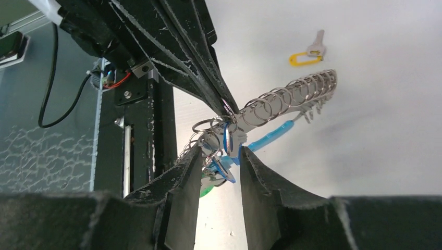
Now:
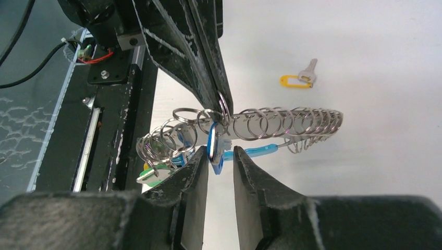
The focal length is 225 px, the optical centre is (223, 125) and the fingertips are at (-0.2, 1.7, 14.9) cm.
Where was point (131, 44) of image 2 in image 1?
[144, 71]
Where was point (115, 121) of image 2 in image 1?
[145, 134]
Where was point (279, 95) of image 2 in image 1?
[291, 75]
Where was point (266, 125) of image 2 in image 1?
[269, 107]
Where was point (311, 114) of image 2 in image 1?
[305, 82]
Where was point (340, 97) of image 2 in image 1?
[354, 62]
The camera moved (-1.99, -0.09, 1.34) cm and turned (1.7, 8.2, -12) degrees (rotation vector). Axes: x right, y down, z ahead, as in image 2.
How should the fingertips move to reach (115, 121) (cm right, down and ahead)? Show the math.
Match in image 1: (145, 134)
Lens distortion: small
With the camera's turn undone = (145, 134) rotated by (-1.7, -8.2, 12) degrees = (106, 120)
Disparity in x = 106 - 115 = -9 px, too small to triangulate
Estimated depth ≈ 35.2 cm
Right of the camera = (x - centre x) × depth / focal length = (115 - 223) × 35.2 / 225 = -16.9 cm
Down from the camera = (y - centre y) × depth / focal length = (121 - 125) × 35.2 / 225 = -0.6 cm
Offset = (right, down, depth) - fingertips = (-16.9, -0.6, 35.2) - (-0.2, 1.7, 14.9) = (-16.7, -2.3, 20.3) cm
Is that point where the fingertips would close? no
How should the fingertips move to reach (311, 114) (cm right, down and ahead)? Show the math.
Match in image 1: (305, 82)
Lens distortion: small
With the camera's turn undone = (305, 82) rotated by (-1.7, -8.2, 12) degrees = (276, 104)
Disparity in x = 276 - 311 = -35 px
Pixels from centre = 276 - 223 = 53 px
Depth = (focal length × move right - pixels from centre × move ahead) / disparity = (225 × (-1.99) - 53 × 1.34) / (-35) = (-447.75 - 71.02) / (-35) = -518.77 / (-35) = 14.8 cm
Right of the camera = (x - centre x) × depth / focal length = (311 - 223) × 14.8 / 225 = 5.8 cm
Down from the camera = (y - centre y) × depth / focal length = (114 - 125) × 14.8 / 225 = -0.7 cm
Offset = (right, down, depth) - fingertips = (5.8, -0.7, 14.8) - (-0.2, 1.7, 14.9) = (6.0, -2.4, -0.1) cm
Is that point where the fingertips would close? no
